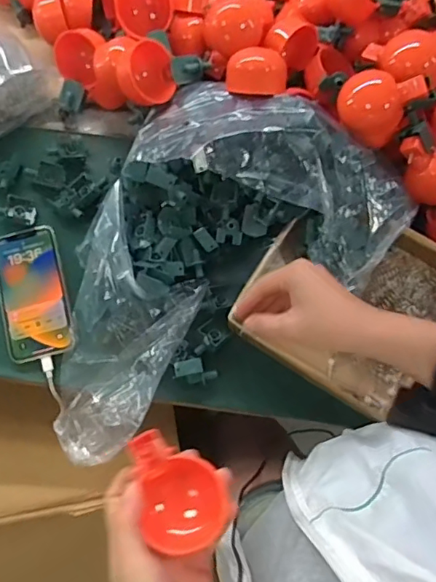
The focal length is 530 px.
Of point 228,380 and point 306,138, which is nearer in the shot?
point 306,138

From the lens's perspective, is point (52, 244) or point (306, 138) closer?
point (306, 138)

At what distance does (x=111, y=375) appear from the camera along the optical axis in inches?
21.99

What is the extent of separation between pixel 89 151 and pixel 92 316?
218mm

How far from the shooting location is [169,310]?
563mm

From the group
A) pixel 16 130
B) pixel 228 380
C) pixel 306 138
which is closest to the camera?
pixel 306 138

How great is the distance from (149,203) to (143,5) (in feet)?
0.727

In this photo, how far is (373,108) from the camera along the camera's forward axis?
0.530m

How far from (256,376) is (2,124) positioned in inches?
16.51

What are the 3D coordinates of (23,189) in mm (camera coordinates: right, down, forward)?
(-226, -118, 623)

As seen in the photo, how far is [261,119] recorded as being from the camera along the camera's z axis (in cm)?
51.2

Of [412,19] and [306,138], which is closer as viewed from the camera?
[306,138]

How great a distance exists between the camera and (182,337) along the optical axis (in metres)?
0.560

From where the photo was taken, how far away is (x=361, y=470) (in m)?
0.409

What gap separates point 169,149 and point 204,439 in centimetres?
43.9

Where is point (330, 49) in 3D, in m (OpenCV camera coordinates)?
(0.132, -0.284, 0.631)

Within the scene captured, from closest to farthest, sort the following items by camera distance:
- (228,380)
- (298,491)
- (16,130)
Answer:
(298,491) < (228,380) < (16,130)

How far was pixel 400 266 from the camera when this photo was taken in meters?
0.587

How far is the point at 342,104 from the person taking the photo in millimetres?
538

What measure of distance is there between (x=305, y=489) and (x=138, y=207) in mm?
333

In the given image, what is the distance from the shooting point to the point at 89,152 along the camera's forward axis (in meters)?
0.650

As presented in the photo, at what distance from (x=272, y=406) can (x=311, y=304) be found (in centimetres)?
19.2

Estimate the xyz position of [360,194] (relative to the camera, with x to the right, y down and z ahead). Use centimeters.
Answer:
(14.2, -9.6, 53.1)
